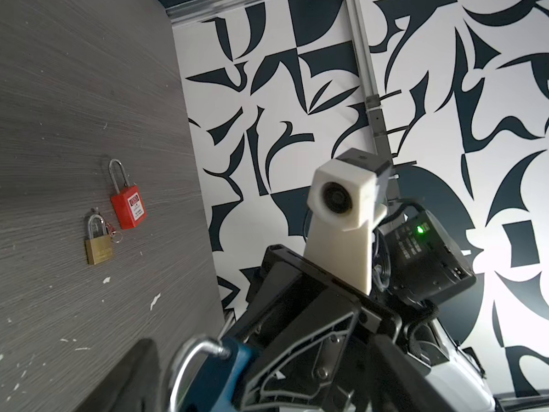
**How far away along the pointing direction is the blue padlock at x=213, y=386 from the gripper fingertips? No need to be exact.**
Around 2 cm.

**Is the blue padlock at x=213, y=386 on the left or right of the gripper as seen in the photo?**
Left.

